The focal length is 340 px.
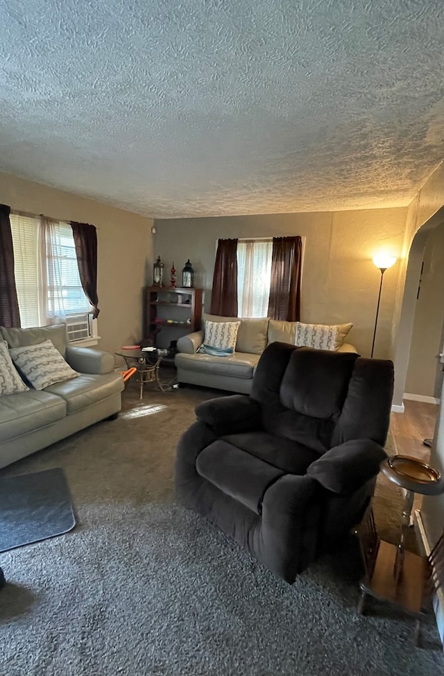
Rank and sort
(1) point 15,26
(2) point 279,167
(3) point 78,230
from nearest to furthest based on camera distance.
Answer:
(1) point 15,26
(2) point 279,167
(3) point 78,230

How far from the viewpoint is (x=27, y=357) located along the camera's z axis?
2.94m

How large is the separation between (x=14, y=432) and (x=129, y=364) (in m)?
2.70

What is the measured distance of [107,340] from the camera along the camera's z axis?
470cm

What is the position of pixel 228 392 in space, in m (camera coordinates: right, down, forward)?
(0.08, 0.70, 4.31)

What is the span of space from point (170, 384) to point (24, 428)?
7.40ft

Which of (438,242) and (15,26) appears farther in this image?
(438,242)

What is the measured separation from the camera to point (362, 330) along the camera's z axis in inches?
177

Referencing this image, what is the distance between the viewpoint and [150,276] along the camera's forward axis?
546cm

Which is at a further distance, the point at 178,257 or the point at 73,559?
the point at 178,257

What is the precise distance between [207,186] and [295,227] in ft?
5.63

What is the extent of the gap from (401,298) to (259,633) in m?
3.35

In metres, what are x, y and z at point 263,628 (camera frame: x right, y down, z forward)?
(0.18, 1.21, 1.40)

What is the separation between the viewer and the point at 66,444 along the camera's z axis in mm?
2867

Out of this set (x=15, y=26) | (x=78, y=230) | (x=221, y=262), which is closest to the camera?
(x=15, y=26)

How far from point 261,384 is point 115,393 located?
160 centimetres

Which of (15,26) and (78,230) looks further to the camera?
(78,230)

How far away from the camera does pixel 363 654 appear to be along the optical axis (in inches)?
51.7

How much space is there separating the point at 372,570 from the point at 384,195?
3.42m

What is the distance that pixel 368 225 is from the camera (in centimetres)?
427

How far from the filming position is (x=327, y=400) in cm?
211

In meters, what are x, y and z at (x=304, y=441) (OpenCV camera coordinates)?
(0.52, 0.65, 2.12)

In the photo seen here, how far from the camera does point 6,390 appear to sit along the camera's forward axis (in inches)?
106
